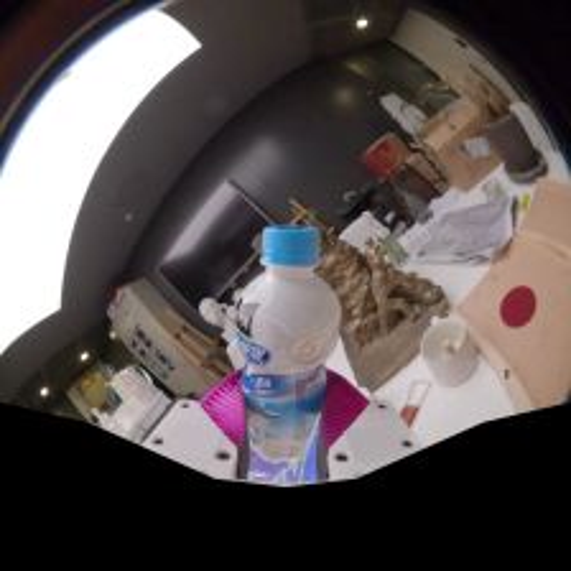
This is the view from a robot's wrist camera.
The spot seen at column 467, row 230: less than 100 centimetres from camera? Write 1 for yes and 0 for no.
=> 1
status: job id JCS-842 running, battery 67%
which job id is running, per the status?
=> JCS-842
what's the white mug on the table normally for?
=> Holding drinks
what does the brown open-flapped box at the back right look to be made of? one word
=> Cardboard
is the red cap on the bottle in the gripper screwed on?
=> The cap on that bottle is blue, not red, and it looks to be on.
